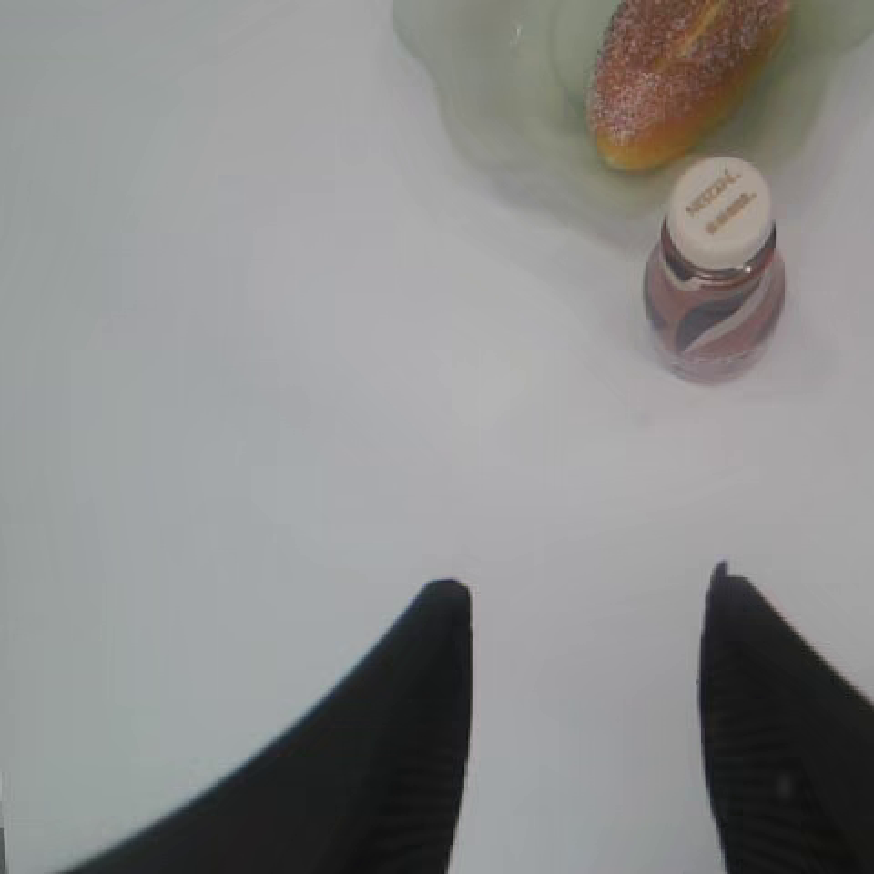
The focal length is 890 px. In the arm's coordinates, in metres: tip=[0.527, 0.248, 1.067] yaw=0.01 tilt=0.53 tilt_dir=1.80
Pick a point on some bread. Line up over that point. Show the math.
Bread: at (680, 62)
Spot straight below the gripper: (659, 567)
Error right in the picture ≈ 0.012 m
Error up in the picture ≈ 0.214 m
Picture right, in the arm's axes = (cos(yaw), sin(yaw)) = (cos(0.01), sin(0.01)) = (1.000, 0.010)
Picture up, in the arm's axes = (-sin(yaw), cos(yaw)) = (-0.010, 1.000)
Move = error right × picture right + error up × picture up = 0.012 × (1.000, 0.010) + 0.214 × (-0.010, 1.000) = (0.010, 0.214) m
New position = tip + move = (0.527, 0.248) + (0.010, 0.214) = (0.537, 0.462) m
Length of the move = √(0.010² + 0.214²) = 0.214 m
Lined up before the move (within 0.02 m)? 0.214 ≥ 0.02, so no
